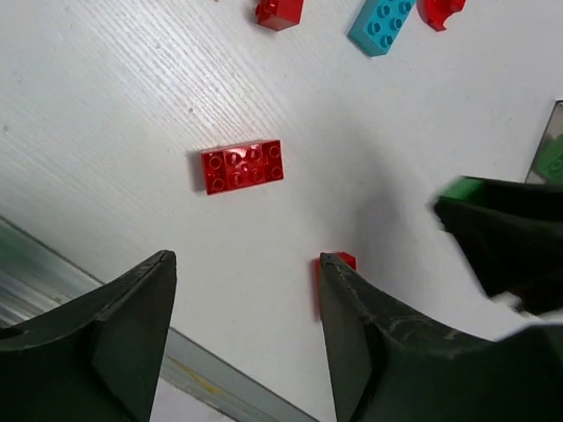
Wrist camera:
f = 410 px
quick check: the spot at (246, 122) or the spot at (11, 265) closer to cam? Use a full sentence. Of the spot at (246, 122) and the spot at (11, 265), nearest the camera position is the spot at (11, 265).
So how far away from us is the red eight-stud brick at (241, 166) in this picture? No need to be exact. Use a full sentence. In camera coordinates, the red eight-stud brick at (241, 166) has a depth of 12 inches.
distance camera the spot at (415, 358)
No need to be exact. Use a full sentence. The range from the camera to the spot at (415, 358) is 2 inches.
